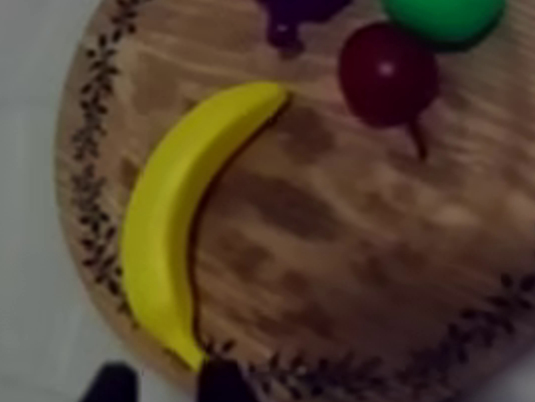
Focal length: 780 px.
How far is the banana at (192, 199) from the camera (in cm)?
39.0
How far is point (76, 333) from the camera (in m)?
0.43
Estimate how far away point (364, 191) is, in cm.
37.6
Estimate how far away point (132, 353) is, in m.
0.41
